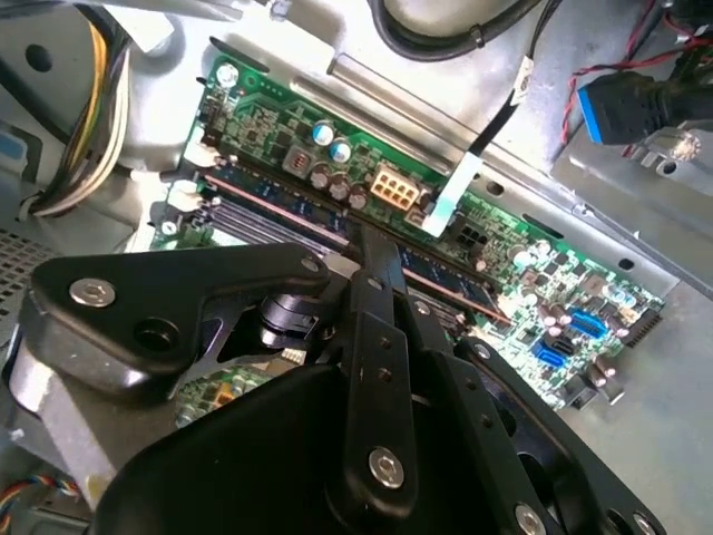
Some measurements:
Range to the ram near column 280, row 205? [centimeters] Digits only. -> 16.7
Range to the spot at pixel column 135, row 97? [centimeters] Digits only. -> 18.3
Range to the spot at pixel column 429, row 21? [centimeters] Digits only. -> 17.7
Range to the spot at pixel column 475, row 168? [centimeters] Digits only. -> 17.6
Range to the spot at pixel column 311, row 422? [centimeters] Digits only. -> 7.4
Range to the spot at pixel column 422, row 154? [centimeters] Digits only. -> 19.3
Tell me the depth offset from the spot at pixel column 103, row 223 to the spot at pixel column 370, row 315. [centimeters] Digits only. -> -9.7
